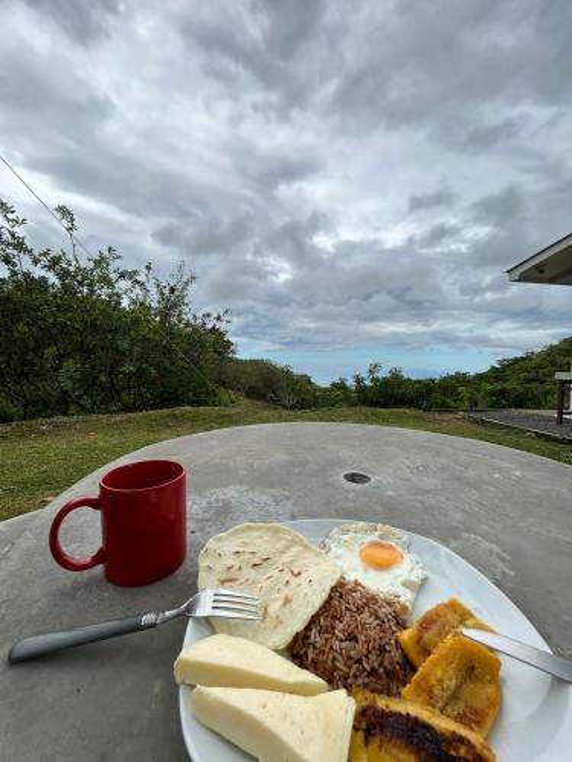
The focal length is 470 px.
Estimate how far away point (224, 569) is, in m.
0.359
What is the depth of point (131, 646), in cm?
31.1
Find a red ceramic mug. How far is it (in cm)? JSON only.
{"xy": [133, 523], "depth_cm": 35.7}
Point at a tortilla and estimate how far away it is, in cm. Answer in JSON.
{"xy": [269, 579], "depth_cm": 35.1}
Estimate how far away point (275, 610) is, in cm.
32.1
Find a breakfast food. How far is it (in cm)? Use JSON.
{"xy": [243, 668], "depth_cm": 26.8}
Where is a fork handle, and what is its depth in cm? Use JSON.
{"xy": [78, 636], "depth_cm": 30.2}
